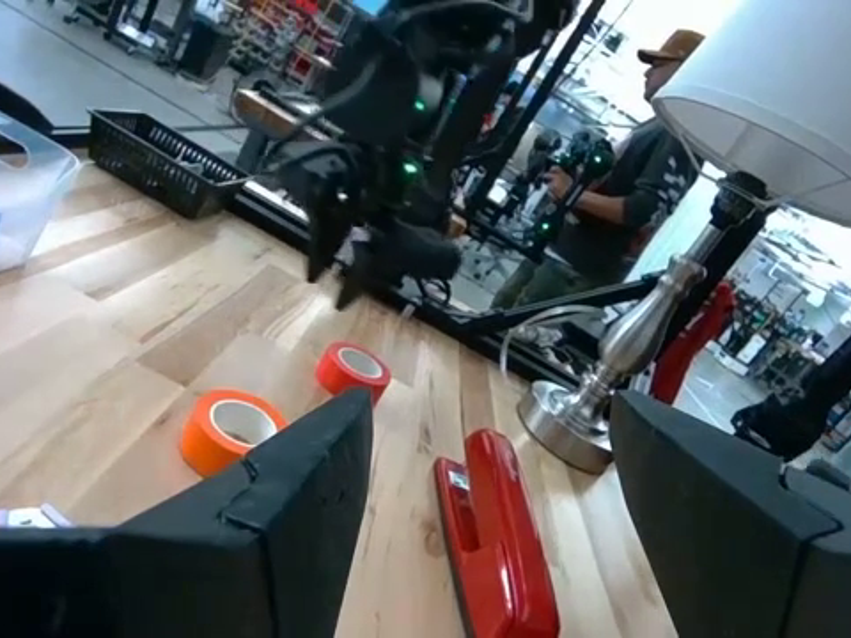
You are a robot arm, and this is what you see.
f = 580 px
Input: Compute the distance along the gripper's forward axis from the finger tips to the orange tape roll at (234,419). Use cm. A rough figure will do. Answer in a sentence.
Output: The gripper's remaining advance to be level with the orange tape roll at (234,419) is 23 cm.
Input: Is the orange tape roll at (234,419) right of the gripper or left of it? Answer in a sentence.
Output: For alignment with the orange tape roll at (234,419), the direction of travel is left.
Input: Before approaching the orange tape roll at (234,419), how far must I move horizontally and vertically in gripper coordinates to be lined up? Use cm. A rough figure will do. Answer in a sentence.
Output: The in-plane displacement from the gripper axis to the orange tape roll at (234,419) amounts to 14 cm to the left and 13 cm down.
